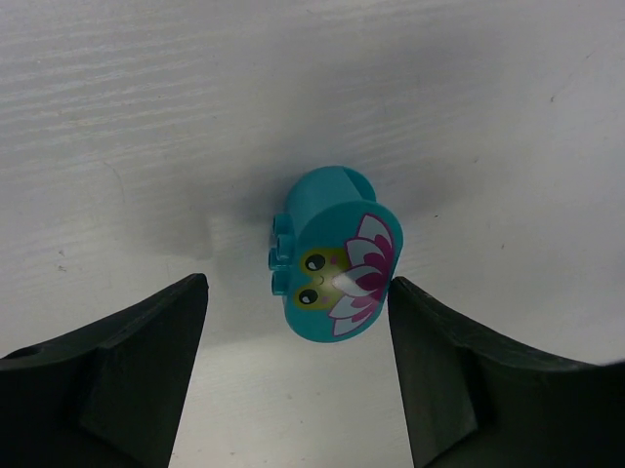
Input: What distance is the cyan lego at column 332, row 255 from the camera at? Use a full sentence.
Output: In camera coordinates, the cyan lego at column 332, row 255 has a depth of 12.7 cm.
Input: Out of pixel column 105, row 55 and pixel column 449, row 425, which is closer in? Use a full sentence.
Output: Between pixel column 105, row 55 and pixel column 449, row 425, the one that comes first in depth is pixel column 449, row 425.
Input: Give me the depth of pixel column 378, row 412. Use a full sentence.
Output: The z-distance from the camera to pixel column 378, row 412 is 23.7 cm.
